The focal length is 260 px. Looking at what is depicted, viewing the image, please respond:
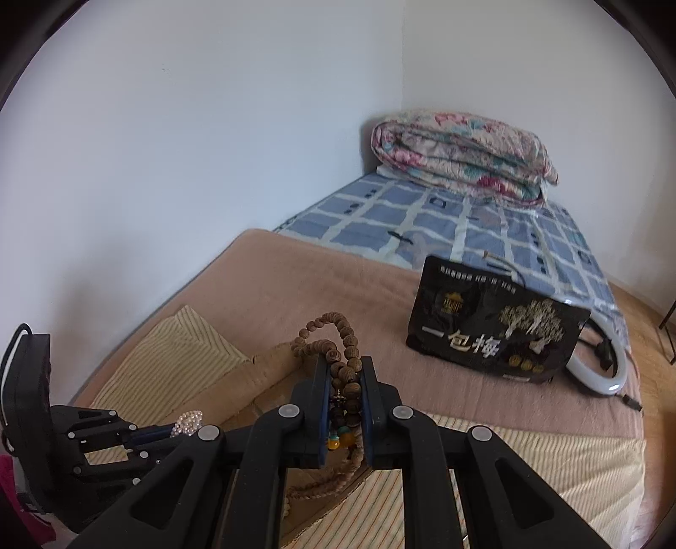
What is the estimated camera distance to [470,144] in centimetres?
73.5

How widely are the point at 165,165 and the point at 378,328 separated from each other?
461mm

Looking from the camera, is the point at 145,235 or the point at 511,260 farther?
the point at 511,260

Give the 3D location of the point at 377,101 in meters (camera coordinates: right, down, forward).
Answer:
(0.164, -0.839, 0.902)

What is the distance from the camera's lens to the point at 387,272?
0.483m

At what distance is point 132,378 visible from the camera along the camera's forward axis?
0.296 metres

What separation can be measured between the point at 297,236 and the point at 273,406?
0.438m

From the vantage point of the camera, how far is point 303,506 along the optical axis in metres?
0.197

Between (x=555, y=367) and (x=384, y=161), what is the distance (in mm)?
930

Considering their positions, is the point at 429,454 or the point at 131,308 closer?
the point at 429,454

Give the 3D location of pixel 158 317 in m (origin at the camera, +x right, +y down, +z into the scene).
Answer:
(-0.339, 0.045, 0.396)

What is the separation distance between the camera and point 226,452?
2.36 inches

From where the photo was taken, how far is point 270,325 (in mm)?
393

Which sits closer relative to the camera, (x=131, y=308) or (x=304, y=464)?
(x=304, y=464)

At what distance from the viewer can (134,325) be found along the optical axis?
38.1cm

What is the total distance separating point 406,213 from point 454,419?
23.49 inches

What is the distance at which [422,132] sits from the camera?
0.791 metres
